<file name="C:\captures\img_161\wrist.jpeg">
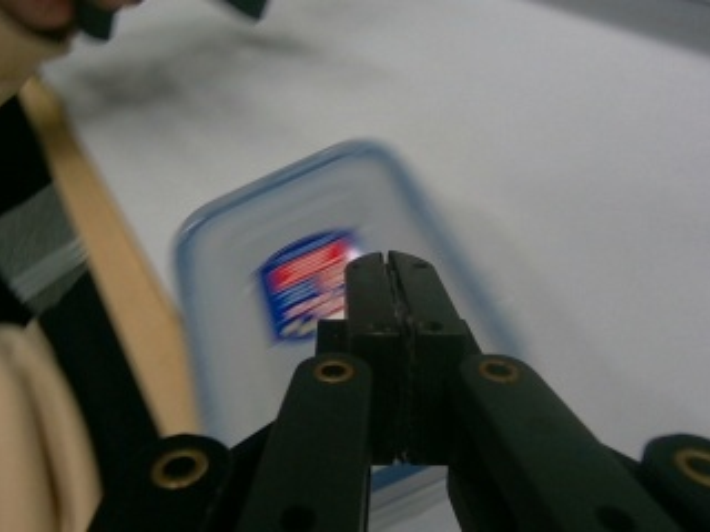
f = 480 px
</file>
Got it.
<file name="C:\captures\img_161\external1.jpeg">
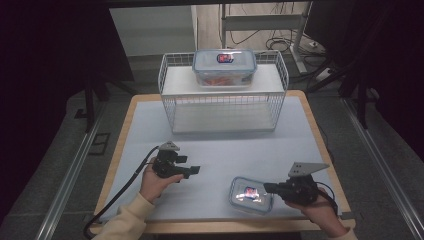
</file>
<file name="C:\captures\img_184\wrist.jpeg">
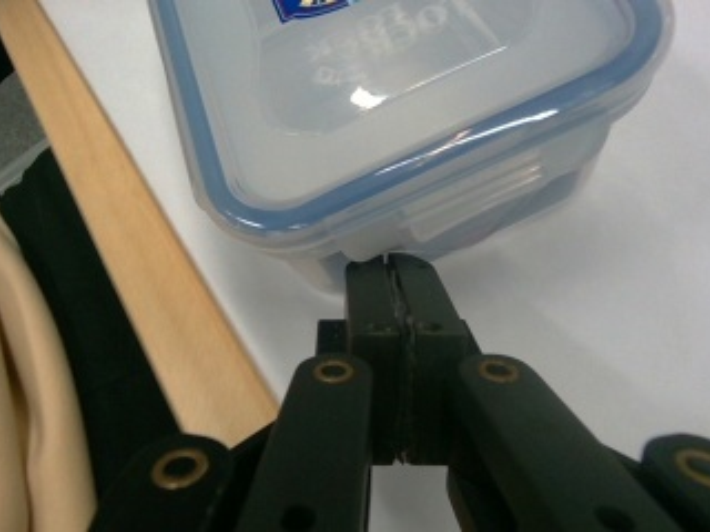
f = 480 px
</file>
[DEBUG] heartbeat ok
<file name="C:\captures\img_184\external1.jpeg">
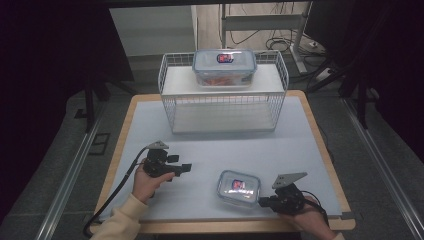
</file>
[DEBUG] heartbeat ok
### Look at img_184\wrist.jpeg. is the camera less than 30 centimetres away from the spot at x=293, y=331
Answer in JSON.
{"value": true}

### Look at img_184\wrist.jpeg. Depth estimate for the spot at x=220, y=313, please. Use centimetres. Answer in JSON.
{"value_cm": 15.8}

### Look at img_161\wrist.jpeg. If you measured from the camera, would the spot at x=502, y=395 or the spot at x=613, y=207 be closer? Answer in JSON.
{"value": "spot at x=502, y=395"}

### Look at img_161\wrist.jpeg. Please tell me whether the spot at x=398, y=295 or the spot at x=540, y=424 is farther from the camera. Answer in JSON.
{"value": "spot at x=398, y=295"}

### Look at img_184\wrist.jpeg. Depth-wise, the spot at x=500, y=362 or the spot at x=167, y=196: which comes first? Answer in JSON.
{"value": "spot at x=500, y=362"}

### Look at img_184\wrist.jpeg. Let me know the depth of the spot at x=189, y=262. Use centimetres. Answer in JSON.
{"value_cm": 16.8}

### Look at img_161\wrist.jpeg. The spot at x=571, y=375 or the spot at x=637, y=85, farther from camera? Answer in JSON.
{"value": "spot at x=637, y=85"}

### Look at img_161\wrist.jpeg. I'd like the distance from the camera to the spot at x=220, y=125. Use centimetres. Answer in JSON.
{"value_cm": 30.7}

